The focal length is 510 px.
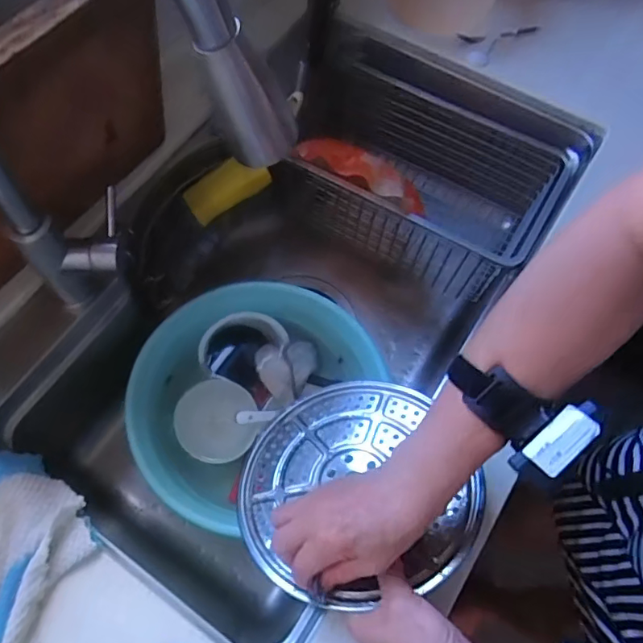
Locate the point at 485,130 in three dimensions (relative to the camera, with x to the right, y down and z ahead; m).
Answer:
(0.236, -0.277, 0.797)

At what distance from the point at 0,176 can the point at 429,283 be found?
1.968 feet

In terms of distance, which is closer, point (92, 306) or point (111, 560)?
point (111, 560)

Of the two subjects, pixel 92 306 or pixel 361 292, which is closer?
pixel 92 306

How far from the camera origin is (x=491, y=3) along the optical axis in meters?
0.754

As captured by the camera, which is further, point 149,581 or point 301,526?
point 149,581

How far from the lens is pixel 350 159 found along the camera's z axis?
640 millimetres

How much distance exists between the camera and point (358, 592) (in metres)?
0.423

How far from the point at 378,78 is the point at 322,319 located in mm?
378

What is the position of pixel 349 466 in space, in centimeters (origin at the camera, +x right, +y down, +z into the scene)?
(2.5, 14.6, 51.1)

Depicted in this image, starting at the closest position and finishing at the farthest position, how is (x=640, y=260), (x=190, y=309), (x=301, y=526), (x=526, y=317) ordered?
(x=640, y=260) < (x=526, y=317) < (x=301, y=526) < (x=190, y=309)

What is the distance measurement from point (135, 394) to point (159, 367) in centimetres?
4.8

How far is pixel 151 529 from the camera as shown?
63.1 centimetres

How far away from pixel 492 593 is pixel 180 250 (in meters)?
0.957

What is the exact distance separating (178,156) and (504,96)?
470 mm

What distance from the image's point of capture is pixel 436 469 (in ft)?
1.253

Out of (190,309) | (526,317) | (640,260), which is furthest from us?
(190,309)

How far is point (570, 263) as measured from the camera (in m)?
0.345

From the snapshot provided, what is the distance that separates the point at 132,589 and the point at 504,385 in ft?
1.189

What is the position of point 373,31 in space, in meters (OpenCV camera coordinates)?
(0.073, -0.430, 0.798)

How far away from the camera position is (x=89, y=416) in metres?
0.735

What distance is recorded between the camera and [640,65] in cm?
78.7

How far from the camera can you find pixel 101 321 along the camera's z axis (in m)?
0.592
